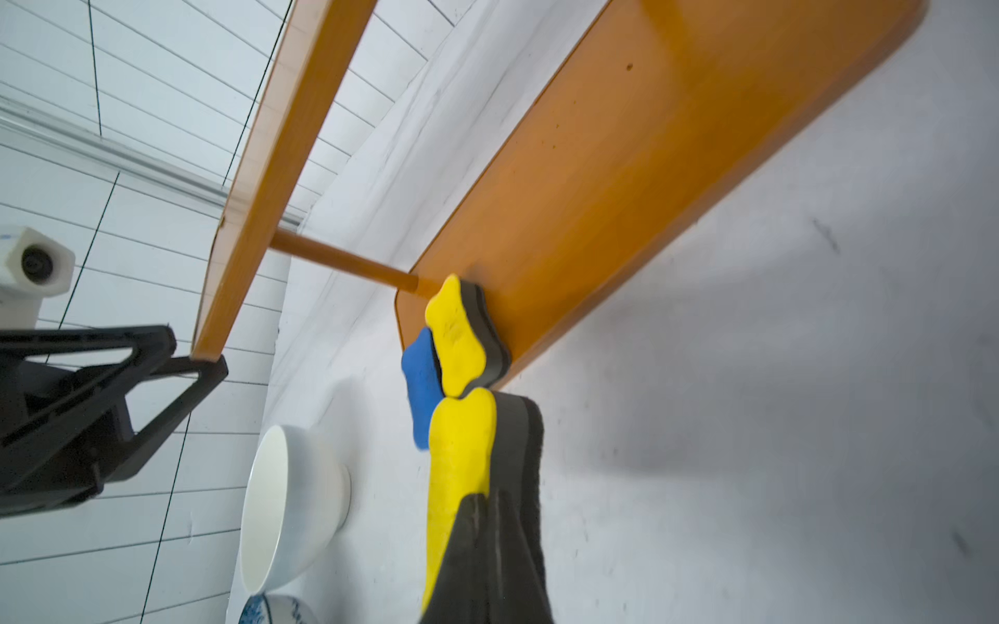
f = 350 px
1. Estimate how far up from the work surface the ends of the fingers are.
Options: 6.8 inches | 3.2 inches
3.2 inches
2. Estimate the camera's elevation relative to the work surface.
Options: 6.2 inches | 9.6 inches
6.2 inches
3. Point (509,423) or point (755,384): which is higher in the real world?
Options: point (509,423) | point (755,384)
point (509,423)
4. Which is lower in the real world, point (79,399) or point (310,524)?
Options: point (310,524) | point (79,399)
point (310,524)
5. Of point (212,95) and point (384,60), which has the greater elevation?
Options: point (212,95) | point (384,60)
point (212,95)
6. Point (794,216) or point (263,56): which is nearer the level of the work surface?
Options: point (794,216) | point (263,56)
point (794,216)
